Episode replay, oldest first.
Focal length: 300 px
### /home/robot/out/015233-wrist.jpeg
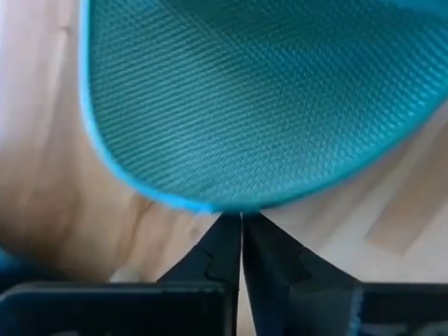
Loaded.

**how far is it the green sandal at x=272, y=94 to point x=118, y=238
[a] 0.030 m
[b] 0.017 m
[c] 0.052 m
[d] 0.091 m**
d

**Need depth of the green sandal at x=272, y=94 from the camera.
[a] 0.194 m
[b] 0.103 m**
b

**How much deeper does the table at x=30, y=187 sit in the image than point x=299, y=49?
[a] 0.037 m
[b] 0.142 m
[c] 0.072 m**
a

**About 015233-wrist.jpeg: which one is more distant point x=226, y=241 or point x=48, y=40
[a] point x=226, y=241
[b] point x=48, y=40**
b

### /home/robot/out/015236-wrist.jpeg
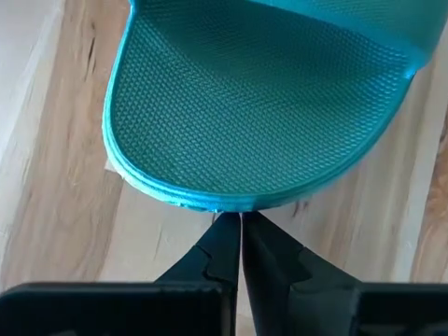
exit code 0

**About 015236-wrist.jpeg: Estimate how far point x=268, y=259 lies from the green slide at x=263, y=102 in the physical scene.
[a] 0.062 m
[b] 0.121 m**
a

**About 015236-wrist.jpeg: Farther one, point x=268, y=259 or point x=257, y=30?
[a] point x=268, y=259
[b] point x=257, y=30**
b

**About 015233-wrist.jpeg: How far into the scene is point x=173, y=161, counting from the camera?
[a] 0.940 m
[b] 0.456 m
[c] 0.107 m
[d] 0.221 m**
c

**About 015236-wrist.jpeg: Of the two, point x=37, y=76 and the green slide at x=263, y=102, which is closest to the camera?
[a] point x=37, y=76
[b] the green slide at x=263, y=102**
b

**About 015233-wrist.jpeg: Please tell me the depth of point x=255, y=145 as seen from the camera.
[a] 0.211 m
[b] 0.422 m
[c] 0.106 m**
c

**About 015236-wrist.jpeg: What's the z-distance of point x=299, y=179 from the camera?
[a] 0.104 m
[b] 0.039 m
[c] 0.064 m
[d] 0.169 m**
a

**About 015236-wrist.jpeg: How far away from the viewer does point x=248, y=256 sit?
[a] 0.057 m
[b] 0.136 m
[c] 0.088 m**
c

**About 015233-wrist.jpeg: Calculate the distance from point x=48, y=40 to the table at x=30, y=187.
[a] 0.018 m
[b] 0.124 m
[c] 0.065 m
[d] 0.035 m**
c

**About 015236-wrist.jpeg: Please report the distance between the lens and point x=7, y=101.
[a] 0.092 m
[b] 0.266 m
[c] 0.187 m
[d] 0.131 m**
d

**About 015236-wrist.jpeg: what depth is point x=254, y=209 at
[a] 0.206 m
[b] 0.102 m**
b

